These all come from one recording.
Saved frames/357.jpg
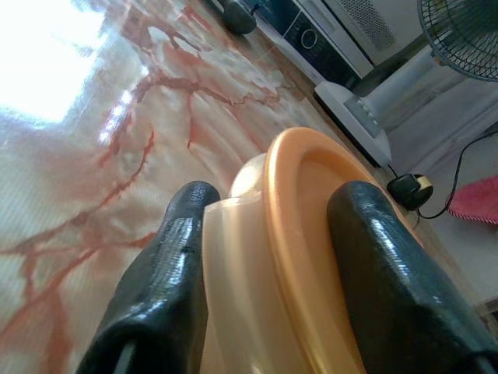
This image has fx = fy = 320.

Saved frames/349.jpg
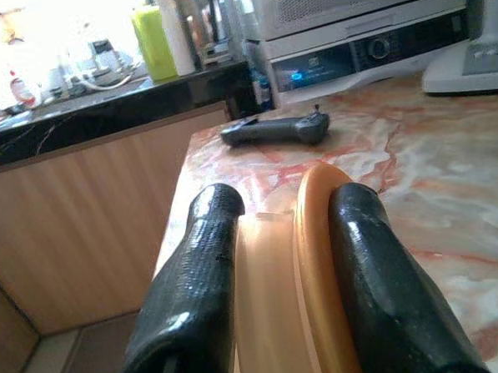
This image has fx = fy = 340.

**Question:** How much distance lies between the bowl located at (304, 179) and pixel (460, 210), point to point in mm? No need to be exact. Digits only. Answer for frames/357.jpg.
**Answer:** 802

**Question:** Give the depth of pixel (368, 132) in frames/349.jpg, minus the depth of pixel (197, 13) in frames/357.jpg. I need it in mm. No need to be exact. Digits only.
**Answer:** 135

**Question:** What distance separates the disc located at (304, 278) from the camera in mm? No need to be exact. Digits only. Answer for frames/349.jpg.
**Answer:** 77

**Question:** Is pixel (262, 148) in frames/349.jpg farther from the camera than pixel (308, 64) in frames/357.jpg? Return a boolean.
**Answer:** false

